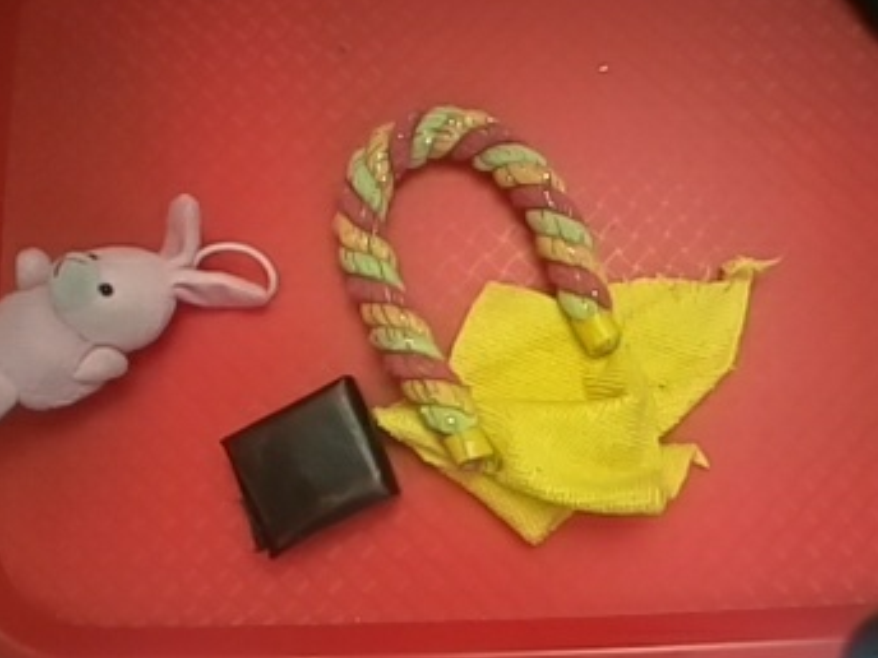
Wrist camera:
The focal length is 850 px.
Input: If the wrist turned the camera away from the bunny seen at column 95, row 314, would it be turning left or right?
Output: right
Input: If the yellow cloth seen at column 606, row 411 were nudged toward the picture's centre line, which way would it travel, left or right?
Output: left
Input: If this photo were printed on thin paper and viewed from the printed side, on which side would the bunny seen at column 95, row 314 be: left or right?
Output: left
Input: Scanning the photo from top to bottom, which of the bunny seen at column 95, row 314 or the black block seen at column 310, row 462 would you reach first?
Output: the bunny
